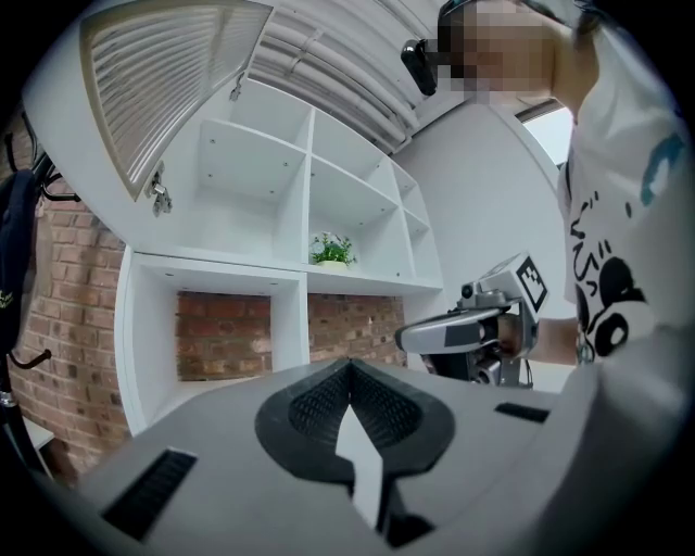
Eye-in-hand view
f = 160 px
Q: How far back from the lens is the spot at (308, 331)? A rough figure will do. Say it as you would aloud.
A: five hundred ninety-seven millimetres
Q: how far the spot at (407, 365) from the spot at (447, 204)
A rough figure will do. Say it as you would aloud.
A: one thousand one hundred twenty millimetres
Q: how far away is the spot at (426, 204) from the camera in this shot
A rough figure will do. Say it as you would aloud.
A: one thousand one hundred seventy-one millimetres
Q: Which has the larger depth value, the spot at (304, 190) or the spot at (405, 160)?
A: the spot at (405, 160)
